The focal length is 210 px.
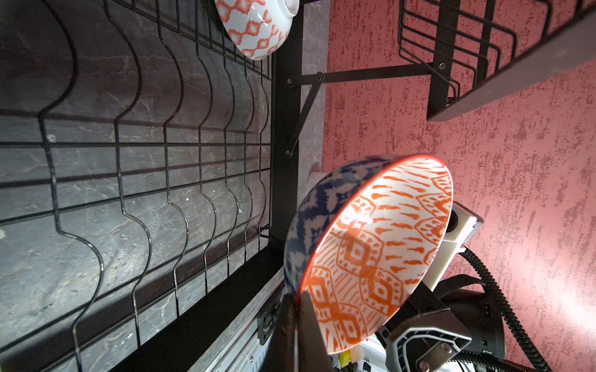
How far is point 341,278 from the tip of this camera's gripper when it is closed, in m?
0.074

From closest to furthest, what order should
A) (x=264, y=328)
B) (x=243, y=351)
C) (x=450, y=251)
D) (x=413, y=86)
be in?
(x=450, y=251), (x=243, y=351), (x=264, y=328), (x=413, y=86)

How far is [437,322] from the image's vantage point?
154mm

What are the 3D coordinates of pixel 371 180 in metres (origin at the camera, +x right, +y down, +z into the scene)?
(0.032, -0.002, 0.089)

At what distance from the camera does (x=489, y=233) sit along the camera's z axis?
1.825ft

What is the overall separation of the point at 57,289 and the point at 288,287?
0.171 metres

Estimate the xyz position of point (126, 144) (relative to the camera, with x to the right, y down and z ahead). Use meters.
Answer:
(-0.136, -0.031, 0.169)

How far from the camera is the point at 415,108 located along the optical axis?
58.0 cm

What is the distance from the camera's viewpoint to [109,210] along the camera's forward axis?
168mm

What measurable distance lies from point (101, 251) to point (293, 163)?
0.766 ft

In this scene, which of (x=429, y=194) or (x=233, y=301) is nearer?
(x=429, y=194)

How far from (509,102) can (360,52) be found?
1.256 feet

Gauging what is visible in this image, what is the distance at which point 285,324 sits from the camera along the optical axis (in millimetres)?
74

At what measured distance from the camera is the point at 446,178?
0.396ft

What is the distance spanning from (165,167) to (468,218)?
0.281 m

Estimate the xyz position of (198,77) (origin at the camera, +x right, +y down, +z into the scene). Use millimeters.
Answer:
(-105, -108, 225)

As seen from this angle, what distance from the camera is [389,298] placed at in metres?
0.154

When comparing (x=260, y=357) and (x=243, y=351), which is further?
(x=260, y=357)

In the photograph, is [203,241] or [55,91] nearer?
[55,91]

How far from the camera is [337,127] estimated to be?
26.72 inches

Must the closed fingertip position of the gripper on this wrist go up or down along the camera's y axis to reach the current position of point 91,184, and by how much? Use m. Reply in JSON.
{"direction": "up", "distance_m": 0.051}

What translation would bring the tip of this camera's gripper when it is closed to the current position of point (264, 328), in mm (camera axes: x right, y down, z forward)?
(-59, 213, 316)

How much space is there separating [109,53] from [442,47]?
1.002 feet

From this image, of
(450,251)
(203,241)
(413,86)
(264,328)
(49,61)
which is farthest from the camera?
(413,86)

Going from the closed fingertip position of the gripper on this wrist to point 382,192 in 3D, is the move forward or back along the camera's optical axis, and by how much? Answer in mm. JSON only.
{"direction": "forward", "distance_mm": 50}

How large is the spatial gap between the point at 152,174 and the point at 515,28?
76.1 centimetres

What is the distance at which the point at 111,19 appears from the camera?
147mm
